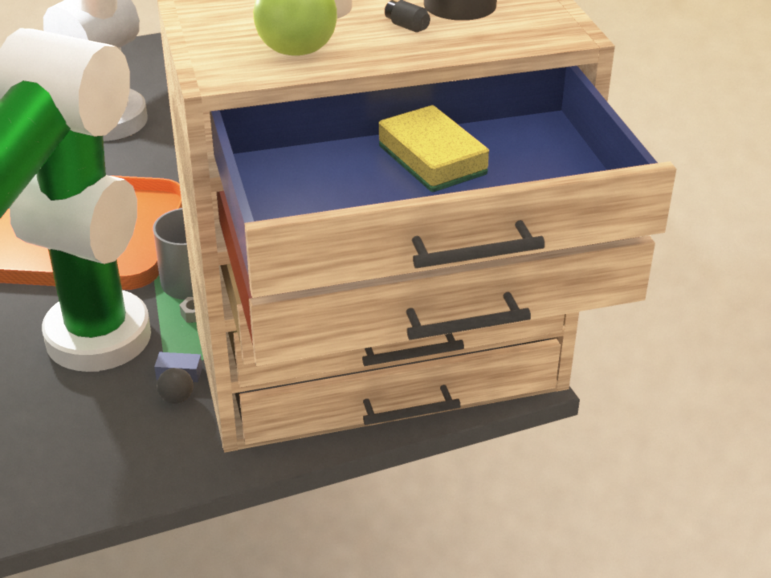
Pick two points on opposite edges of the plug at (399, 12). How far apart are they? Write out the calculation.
Real size ≈ 5.0 cm
Edges: (384, 7), (429, 23)
Size in the image = √((429 − 384)² + (23 − 7)²) = 48 px
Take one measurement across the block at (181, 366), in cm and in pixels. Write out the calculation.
Real size ≈ 5.7 cm
Edges: (155, 365), (201, 368)
Size in the image = √((201 − 155)² + (368 − 365)²) = 46 px
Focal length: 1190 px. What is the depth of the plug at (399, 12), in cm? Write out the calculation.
Depth = focal length × real size ÷ size in the image = 1190 × 5.0 ÷ 48 = 124.0 cm
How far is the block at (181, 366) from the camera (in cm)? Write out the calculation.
Depth = focal length × real size ÷ size in the image = 1190 × 5.7 ÷ 46 = 147.5 cm
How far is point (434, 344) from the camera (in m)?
1.29
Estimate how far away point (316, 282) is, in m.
1.00
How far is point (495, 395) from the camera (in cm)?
140.5
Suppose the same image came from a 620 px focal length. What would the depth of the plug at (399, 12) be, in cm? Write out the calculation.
Depth = focal length × real size ÷ size in the image = 620 × 5.0 ÷ 48 = 64.6 cm
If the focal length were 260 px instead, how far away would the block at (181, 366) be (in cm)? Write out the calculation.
Depth = focal length × real size ÷ size in the image = 260 × 5.7 ÷ 46 = 32.2 cm
